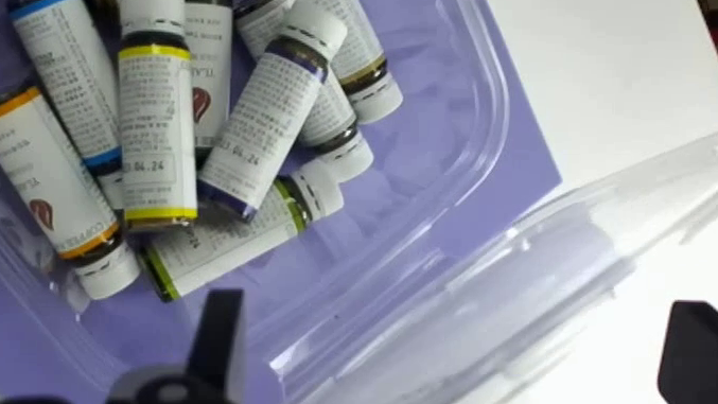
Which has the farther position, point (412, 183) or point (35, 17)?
point (412, 183)

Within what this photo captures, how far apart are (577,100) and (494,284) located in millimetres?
99

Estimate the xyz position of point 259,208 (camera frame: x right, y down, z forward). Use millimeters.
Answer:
(-38, 2, 291)

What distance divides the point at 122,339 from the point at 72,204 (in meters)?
0.06

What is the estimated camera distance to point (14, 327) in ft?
0.90

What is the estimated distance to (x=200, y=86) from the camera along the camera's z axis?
27.7cm

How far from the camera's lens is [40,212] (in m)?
0.26

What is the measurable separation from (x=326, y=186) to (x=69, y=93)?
0.327 ft

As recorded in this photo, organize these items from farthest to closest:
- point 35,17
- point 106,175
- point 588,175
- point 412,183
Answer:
point 588,175 > point 412,183 > point 106,175 > point 35,17

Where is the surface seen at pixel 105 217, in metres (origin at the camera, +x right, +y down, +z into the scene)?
(-0.090, 0.006, 0.272)

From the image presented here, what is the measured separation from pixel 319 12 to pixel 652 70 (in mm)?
213

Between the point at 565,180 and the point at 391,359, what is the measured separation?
0.13 meters

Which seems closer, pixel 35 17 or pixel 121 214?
pixel 35 17

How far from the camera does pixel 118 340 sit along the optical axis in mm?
293

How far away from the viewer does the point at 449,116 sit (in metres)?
0.35

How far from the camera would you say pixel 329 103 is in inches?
11.74

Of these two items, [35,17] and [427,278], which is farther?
[427,278]

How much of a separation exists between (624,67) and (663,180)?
6.2cm

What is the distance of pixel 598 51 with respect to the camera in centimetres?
39.0

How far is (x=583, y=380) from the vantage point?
41.5cm

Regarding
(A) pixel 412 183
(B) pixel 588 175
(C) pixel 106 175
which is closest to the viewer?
(C) pixel 106 175

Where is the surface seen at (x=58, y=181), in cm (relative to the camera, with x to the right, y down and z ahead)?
(-10.2, -0.7, 26.0)

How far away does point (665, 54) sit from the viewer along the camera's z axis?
0.41m
